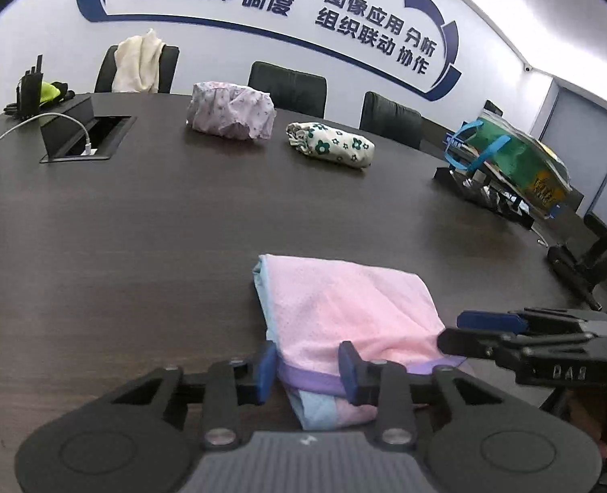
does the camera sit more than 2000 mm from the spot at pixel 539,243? No
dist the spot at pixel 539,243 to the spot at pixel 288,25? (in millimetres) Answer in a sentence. The real-world distance between the spot at pixel 539,243 and the spot at pixel 288,25 is approximately 2579 mm.
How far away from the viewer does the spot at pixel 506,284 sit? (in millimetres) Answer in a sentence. The depth at the spot at pixel 506,284 is 408 mm.
